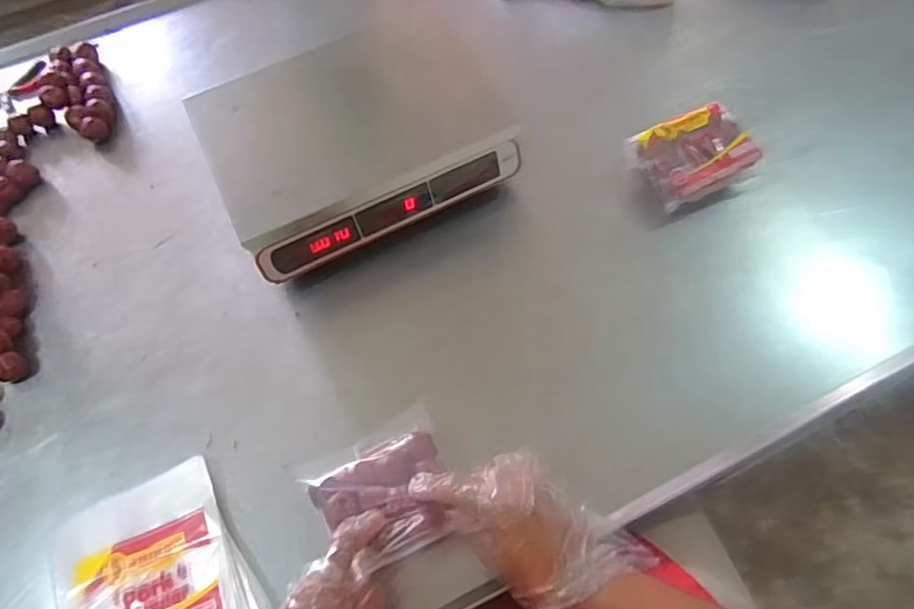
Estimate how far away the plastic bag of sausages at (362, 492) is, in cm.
59.0
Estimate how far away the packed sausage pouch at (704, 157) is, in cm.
75.6
